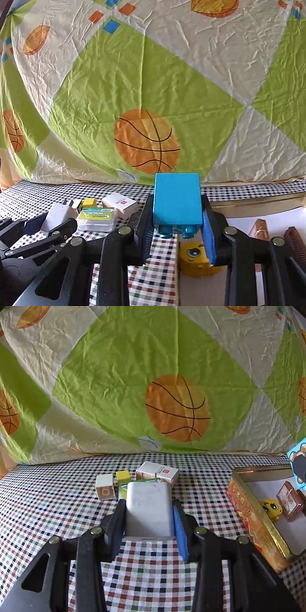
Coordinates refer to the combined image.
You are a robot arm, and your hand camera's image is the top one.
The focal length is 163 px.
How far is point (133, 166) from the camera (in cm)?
39.0
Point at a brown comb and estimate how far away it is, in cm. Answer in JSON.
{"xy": [297, 245], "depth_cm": 17.1}
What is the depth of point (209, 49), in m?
0.310
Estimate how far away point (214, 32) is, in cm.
29.6
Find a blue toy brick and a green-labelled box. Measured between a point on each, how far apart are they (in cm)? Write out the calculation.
Blue toy brick: at (177, 200), depth: about 10.3 cm
Green-labelled box: at (96, 218), depth: about 26.0 cm
Gap in the image plane: about 17.1 cm
Depth gap = 26.0 - 10.3 = 15.7 cm
Distance = sqrt(gap in the image plane^2 + depth gap^2) = sqrt(17.1^2 + 15.7^2) = 23.2 cm
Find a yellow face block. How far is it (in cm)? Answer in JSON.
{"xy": [195, 258], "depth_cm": 17.0}
